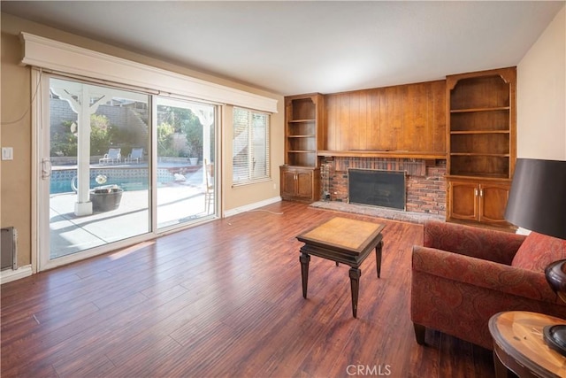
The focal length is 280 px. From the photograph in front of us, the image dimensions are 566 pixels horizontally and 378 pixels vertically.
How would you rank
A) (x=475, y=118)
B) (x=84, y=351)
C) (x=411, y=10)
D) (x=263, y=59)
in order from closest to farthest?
1. (x=84, y=351)
2. (x=411, y=10)
3. (x=263, y=59)
4. (x=475, y=118)

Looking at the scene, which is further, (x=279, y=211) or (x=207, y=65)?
(x=279, y=211)

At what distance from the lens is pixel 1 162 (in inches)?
102

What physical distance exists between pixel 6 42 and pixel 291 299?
11.6ft

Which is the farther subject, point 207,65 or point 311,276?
point 207,65

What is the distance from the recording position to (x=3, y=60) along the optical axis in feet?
8.46

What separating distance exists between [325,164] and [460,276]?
505 cm

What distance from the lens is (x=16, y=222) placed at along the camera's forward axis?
272 centimetres

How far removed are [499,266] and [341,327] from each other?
1065mm

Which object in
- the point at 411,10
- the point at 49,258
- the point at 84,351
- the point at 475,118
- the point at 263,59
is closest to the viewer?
the point at 84,351

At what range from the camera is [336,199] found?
21.0ft

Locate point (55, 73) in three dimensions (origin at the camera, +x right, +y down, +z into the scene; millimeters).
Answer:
(-2372, -1198, 2875)

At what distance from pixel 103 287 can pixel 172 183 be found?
2.06 metres

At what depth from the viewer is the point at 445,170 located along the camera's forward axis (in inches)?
201

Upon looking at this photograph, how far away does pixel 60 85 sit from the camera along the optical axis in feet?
9.83

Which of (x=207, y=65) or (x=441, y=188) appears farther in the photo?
(x=441, y=188)

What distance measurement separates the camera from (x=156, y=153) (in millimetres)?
3945

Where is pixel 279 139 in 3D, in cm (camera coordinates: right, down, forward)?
(-7, -117, 654)

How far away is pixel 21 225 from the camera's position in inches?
108

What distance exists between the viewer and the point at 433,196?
525 cm

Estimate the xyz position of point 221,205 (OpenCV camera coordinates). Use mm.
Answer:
(-1128, 308, 5066)

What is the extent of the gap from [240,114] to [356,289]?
14.1 ft

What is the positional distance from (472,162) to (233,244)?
438 centimetres
